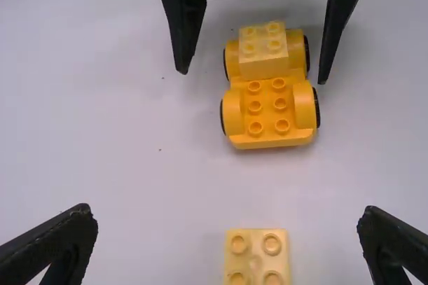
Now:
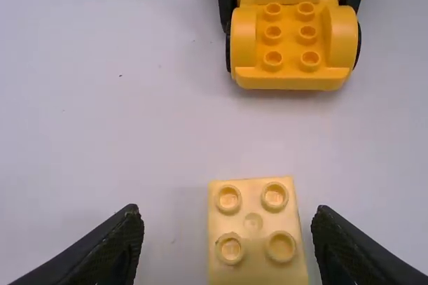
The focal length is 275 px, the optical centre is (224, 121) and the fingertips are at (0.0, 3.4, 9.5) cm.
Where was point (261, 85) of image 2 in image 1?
[251, 146]
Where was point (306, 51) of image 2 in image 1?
[279, 119]
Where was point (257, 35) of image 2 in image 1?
[243, 109]
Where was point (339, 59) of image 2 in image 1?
[303, 123]
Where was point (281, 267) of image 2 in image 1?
out of view
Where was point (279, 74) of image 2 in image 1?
[262, 138]
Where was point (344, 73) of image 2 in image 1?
[309, 133]
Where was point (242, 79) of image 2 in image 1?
[235, 144]
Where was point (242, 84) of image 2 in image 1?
[237, 146]
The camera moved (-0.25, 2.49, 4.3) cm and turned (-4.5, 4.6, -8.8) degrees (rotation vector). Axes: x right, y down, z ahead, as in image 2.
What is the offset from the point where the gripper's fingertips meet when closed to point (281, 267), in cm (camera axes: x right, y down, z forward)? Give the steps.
In image 1: out of view, so can't triangulate
Estimated depth ≈ 8.6 cm
Right of the camera = (x - centre x) · depth / focal length = (281 - 224) · 8.6 / 275 = 1.8 cm
Down from the camera = (y - centre y) · depth / focal length = (267 - 121) · 8.6 / 275 = 4.6 cm
Offset = (right, down, depth) - fingertips = (1.8, 4.6, 8.6) - (0.0, 3.4, 9.5) = (1.8, 1.2, -0.9) cm
Would closing now pinch that exact spot? yes
